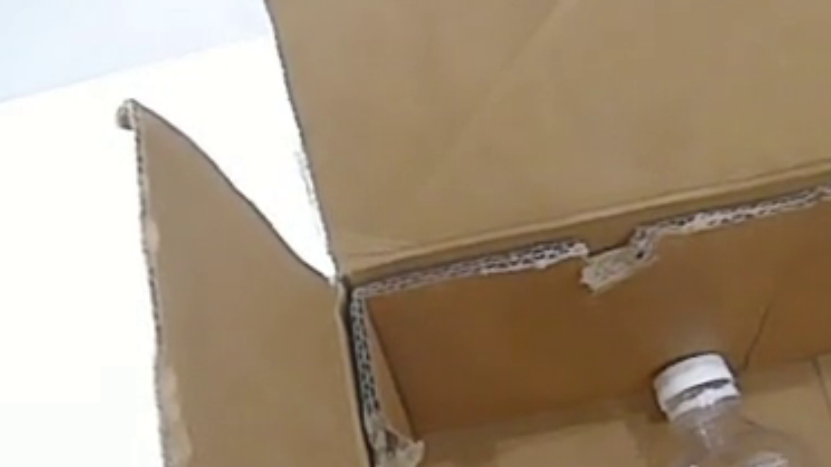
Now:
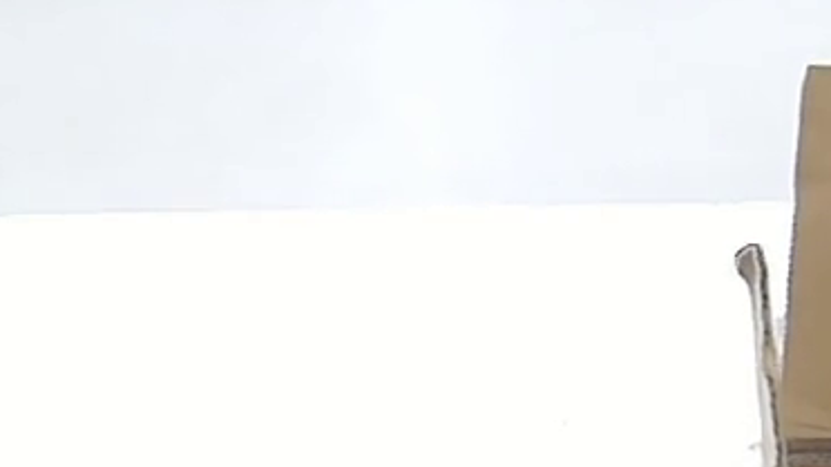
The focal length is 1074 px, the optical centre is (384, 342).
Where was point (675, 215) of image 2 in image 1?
hidden
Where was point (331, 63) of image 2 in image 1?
out of view
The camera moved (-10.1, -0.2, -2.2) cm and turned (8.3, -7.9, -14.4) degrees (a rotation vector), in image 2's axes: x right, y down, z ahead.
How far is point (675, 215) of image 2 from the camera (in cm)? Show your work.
Match in image 1: hidden, so can't triangulate
Depth by eye ≈ 59.8 cm
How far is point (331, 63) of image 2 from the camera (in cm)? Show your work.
Match in image 1: out of view, so can't triangulate
Depth by eye ≈ 158.0 cm
